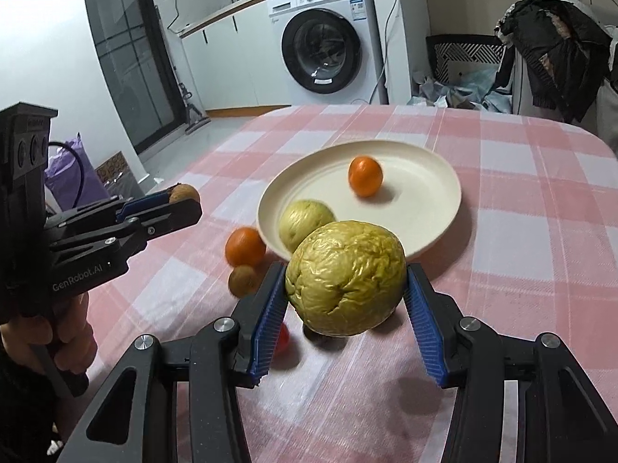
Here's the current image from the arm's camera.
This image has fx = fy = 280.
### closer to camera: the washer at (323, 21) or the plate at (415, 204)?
the plate

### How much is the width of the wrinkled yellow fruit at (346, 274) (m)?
around 0.045 m

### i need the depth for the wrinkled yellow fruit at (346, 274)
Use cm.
around 9.3 cm

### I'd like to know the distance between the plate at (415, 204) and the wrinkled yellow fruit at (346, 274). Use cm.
around 18.9 cm

